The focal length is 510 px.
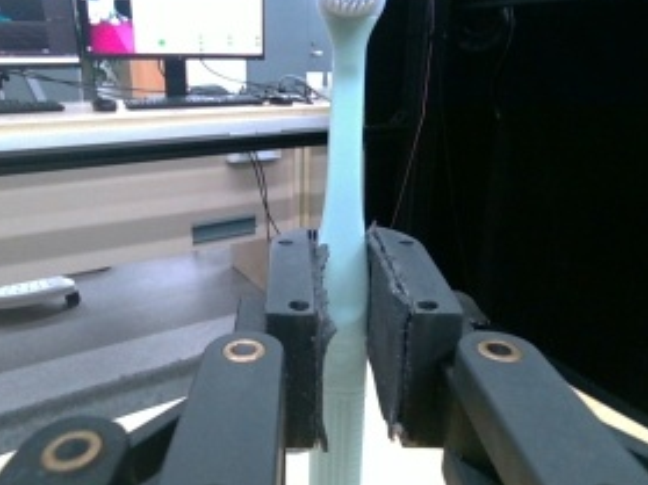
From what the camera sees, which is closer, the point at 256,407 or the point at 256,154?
the point at 256,407

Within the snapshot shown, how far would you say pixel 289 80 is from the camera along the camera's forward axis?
2093 mm

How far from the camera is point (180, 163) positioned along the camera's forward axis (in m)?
1.474

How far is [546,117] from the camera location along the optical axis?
4.354ft

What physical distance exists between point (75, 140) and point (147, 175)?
361 millimetres

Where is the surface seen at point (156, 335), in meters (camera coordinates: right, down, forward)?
(-0.598, 0.331, 1.760)

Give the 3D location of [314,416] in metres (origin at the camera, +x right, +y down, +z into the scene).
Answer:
(-0.002, 0.028, 0.082)

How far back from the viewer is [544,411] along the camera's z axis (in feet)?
0.203

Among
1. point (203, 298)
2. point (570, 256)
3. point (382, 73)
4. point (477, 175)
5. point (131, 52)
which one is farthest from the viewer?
point (203, 298)

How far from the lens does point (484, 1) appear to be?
133.1 cm

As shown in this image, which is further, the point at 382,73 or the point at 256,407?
the point at 382,73

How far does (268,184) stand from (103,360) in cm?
78.9

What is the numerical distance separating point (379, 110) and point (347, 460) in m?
1.424

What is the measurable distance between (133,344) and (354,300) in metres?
1.751

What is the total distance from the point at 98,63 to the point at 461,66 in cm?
119.0

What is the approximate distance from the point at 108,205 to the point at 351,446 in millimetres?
1447

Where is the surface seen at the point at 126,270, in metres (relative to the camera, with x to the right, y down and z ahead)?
(-0.927, 0.130, 2.304)

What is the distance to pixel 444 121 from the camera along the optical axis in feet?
4.924

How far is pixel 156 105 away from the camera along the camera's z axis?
5.179ft

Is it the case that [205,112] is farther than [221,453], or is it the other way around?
[205,112]

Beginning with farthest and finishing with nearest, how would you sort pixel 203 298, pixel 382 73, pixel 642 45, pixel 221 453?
pixel 203 298 → pixel 382 73 → pixel 642 45 → pixel 221 453

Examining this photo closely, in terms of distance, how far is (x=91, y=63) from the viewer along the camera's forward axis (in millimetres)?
1660

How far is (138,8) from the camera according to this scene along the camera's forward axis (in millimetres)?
1632
